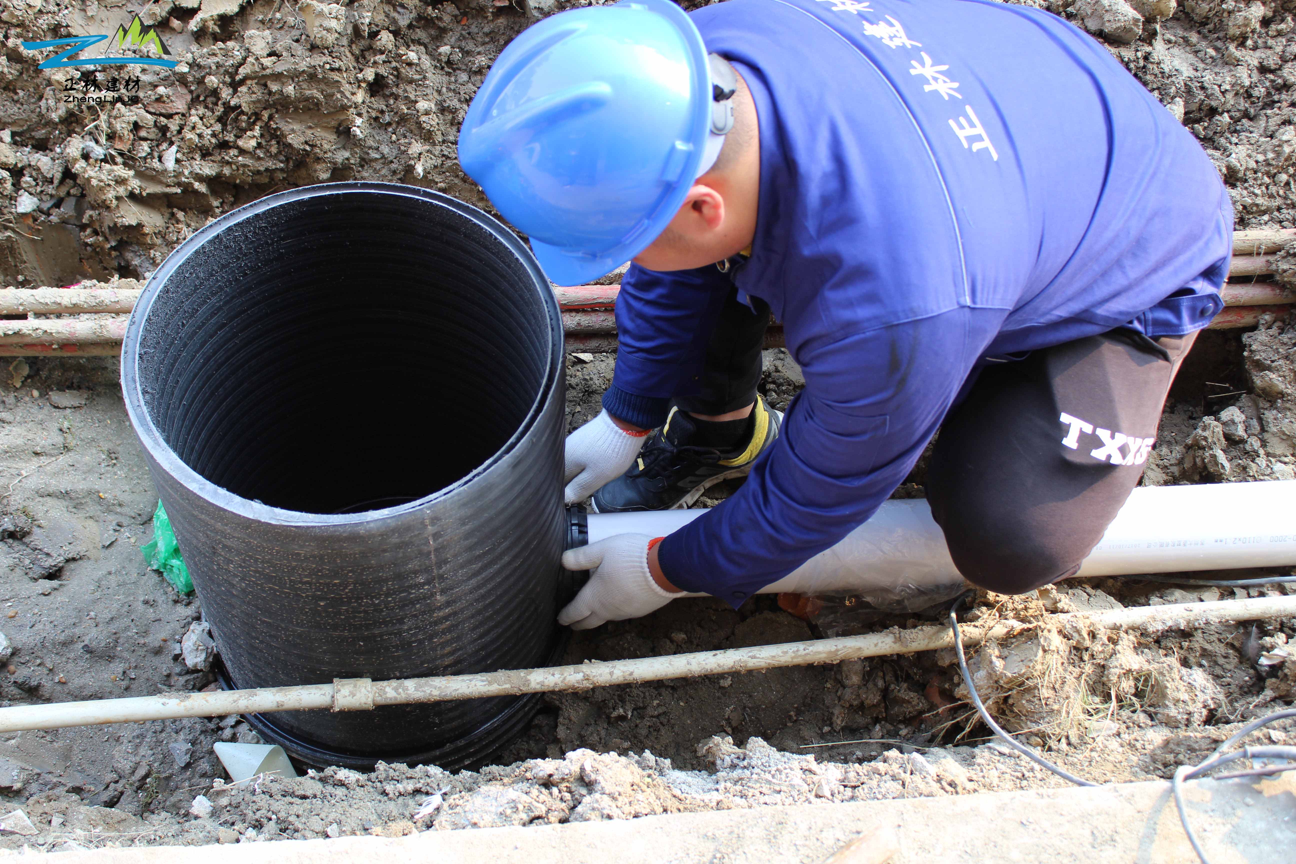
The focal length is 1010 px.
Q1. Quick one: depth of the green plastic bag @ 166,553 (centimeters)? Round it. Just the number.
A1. 120

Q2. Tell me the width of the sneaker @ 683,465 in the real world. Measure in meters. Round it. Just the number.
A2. 0.11

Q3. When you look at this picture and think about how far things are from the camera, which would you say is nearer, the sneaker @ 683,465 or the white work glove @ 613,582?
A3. white work glove

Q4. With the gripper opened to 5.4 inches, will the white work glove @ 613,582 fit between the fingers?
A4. Yes.

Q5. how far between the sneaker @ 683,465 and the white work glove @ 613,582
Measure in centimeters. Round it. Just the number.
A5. 29

